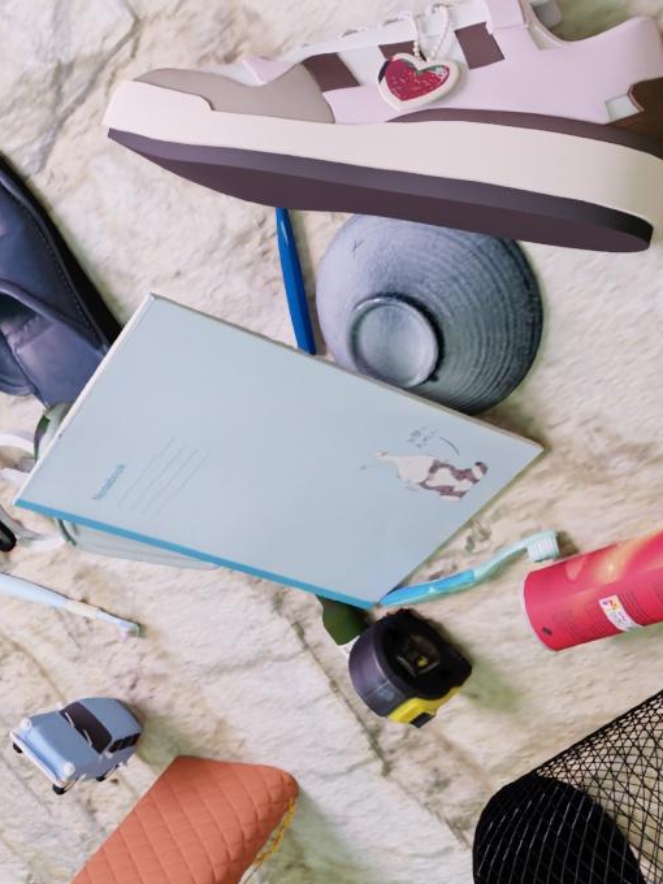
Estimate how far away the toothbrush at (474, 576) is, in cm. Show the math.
Opposite edges: (380, 604), (558, 541)
Physical size parallel to the image plane ≈ 11.8 cm
Size in pixels = √((558 − 380)² + (604 − 541)²) = 189 px
Focal length ≈ 1190 px
Distance from the camera = focal length × physical size / size in pixels = 1190 × 11.8 / 189 = 74.3 cm
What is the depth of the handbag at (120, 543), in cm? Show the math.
Opposite edges: (52, 406), (199, 569)
Physical size parallel to the image plane ≈ 14.2 cm
Size in pixels = √((199 − 52)² + (569 − 406)²) = 219 px
Distance from the camera = focal length × physical size / size in pixels = 1190 × 14.2 / 219 = 77.2 cm
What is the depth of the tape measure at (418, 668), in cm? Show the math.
Opposite edges: (365, 628), (442, 705)
Physical size parallel to the image plane ≈ 7.0 cm
Size in pixels = √((442 − 365)² + (705 − 628)²) = 109 px
Distance from the camera = focal length × physical size / size in pixels = 1190 × 7.0 / 109 = 76.4 cm
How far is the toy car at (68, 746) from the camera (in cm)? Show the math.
Opposite edges: (16, 751), (132, 712)
Physical size parallel to the image plane ≈ 9.3 cm
Size in pixels = √((132 − 16)² + (751 − 712)²) = 122 px
Distance from the camera = focal length × physical size / size in pixels = 1190 × 9.3 / 122 = 90.7 cm
